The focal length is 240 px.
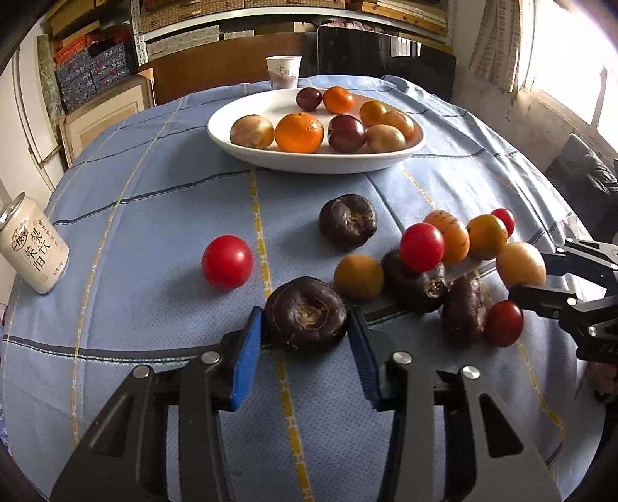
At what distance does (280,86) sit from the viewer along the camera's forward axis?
0.397 meters

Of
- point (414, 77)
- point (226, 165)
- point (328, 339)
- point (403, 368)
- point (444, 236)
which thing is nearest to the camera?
point (403, 368)

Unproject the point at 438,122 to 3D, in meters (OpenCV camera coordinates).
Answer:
(0.247, -0.245, 0.343)

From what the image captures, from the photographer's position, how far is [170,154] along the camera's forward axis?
0.842 feet

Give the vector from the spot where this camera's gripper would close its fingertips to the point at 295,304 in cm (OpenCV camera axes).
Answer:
(-0.5, -1.1, -1.5)

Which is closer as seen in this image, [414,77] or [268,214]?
[268,214]

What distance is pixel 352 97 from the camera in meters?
0.295

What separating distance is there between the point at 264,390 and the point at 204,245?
0.110m

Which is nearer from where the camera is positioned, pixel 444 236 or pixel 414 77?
pixel 444 236

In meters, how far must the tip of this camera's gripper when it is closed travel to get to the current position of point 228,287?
0.047

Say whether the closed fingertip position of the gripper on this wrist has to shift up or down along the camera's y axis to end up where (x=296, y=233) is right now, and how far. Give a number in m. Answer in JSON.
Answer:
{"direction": "up", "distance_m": 0.050}

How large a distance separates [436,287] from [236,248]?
118 mm

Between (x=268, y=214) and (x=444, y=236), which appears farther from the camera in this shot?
(x=268, y=214)

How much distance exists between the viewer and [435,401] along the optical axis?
0.062 meters

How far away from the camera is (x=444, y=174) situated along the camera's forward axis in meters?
0.235

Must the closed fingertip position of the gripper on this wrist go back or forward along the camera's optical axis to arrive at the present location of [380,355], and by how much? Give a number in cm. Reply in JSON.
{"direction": "back", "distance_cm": 5.0}

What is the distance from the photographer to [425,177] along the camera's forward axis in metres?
0.227

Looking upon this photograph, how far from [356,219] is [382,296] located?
2.11 inches

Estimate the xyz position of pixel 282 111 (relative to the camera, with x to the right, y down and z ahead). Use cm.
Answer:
(-3.6, -21.6, 31.1)

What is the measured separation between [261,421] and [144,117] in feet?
1.999

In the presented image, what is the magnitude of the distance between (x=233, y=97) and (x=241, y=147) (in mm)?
359

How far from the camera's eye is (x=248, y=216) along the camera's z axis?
7.22 inches

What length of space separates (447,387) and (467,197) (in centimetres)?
22.6

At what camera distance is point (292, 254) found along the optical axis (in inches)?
6.35

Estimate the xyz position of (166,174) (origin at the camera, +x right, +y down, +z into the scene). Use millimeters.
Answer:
(-159, -92, 227)

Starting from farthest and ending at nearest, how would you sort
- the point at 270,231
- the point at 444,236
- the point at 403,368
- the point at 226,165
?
the point at 226,165, the point at 270,231, the point at 444,236, the point at 403,368

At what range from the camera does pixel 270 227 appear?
0.176m
